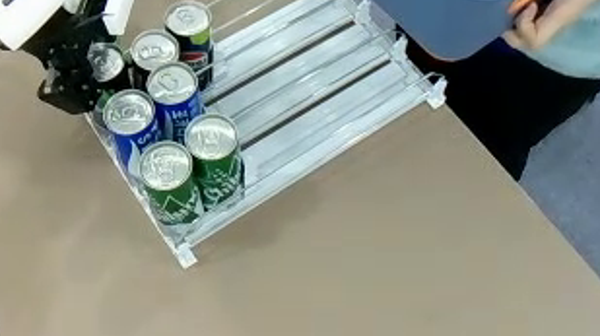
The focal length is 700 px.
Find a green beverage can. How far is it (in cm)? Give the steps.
Position in the image: (214, 144)
Edges: (193, 165), (240, 152)
Apparent size = sqrt((240 - 193)^2 + (165 - 152)^2) = 49 px
Physical size ≈ 4.7 cm
Distance = focal length * physical size / apparent size = 700 * 4.7 / 49 = 67.1 cm
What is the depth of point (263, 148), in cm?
81.2
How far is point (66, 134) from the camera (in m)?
0.817
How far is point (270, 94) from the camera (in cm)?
84.7
